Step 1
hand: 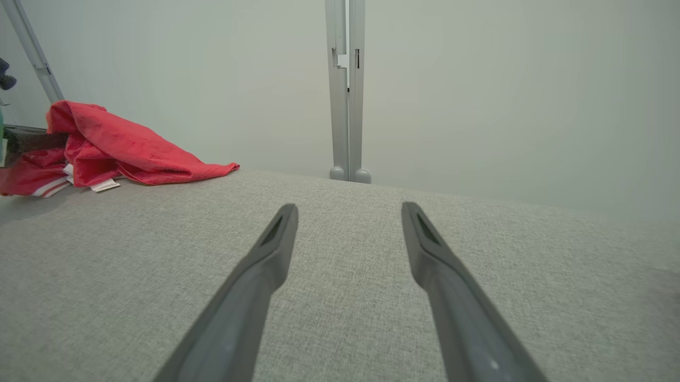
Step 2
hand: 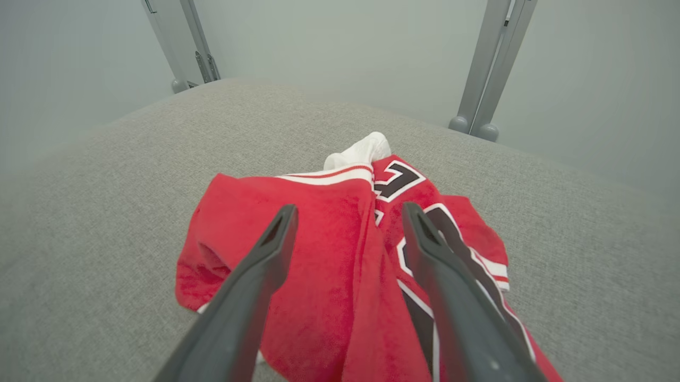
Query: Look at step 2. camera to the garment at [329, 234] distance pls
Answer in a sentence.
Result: Measured from the camera, the garment at [329, 234] is 0.132 meters away.
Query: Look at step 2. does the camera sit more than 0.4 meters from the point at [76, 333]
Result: No.
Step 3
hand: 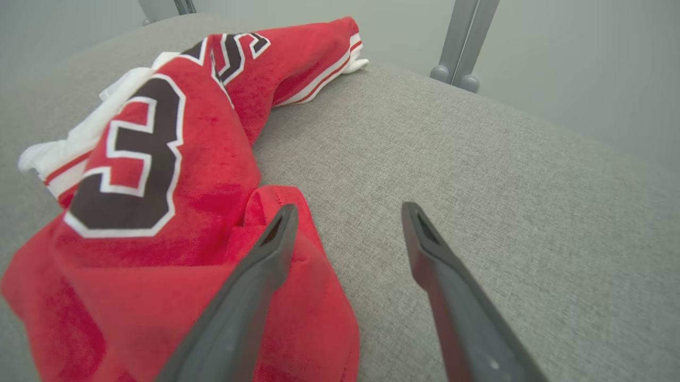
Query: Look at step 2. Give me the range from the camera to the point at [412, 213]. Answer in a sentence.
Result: The point at [412, 213] sits 0.099 meters from the camera.
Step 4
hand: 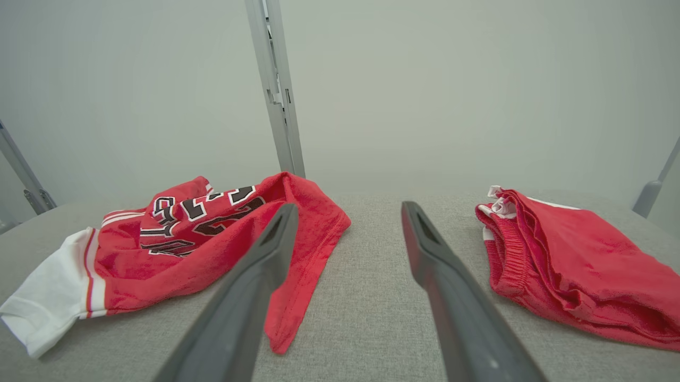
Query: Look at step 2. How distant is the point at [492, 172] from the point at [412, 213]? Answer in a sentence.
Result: Going straight from the point at [412, 213] to the point at [492, 172] covers 0.196 meters.
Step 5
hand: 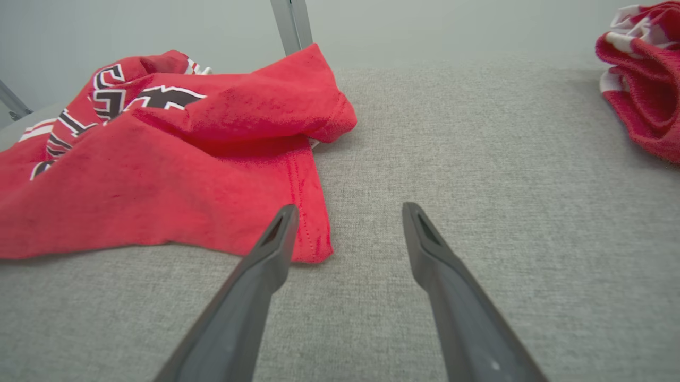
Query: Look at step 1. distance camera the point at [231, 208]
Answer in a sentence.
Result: From where the picture was taken, the point at [231, 208] is about 0.273 meters away.
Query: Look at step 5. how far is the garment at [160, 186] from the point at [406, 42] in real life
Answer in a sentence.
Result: From the point at [406, 42] to the garment at [160, 186] it is 0.579 meters.
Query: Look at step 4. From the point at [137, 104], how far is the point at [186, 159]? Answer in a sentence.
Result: The estimated distance from the point at [186, 159] to the point at [137, 104] is 0.198 meters.
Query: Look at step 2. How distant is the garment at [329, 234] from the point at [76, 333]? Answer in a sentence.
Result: Between the point at [76, 333] and the garment at [329, 234], the distance is 0.184 meters.
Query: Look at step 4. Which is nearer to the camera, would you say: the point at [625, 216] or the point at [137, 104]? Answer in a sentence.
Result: Between the point at [137, 104] and the point at [625, 216], the nearer to the camera turns out to be the point at [625, 216].
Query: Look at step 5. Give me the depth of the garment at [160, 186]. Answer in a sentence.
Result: The photo places the garment at [160, 186] at a depth of 0.143 meters.
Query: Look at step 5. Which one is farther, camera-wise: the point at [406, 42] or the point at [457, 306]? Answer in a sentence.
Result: In terms of distance to the camera, between the point at [406, 42] and the point at [457, 306] the larger belongs to the point at [406, 42].
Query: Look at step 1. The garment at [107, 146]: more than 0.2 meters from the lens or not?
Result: Yes.
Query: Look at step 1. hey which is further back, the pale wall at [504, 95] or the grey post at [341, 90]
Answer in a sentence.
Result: Of the pale wall at [504, 95] and the grey post at [341, 90], the camera is farther from the grey post.
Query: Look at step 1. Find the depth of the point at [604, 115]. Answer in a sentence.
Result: The point at [604, 115] is at a depth of 0.436 meters.
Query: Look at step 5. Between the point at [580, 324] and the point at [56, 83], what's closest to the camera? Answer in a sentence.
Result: Of the point at [580, 324] and the point at [56, 83], the one in front from the camera's view is the point at [580, 324].
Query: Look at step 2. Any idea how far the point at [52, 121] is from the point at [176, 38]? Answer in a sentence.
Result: The distance separating the point at [52, 121] and the point at [176, 38] is roughly 0.536 meters.
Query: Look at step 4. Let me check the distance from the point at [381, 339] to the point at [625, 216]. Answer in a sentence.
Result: The distance of the point at [381, 339] from the point at [625, 216] is about 0.397 meters.
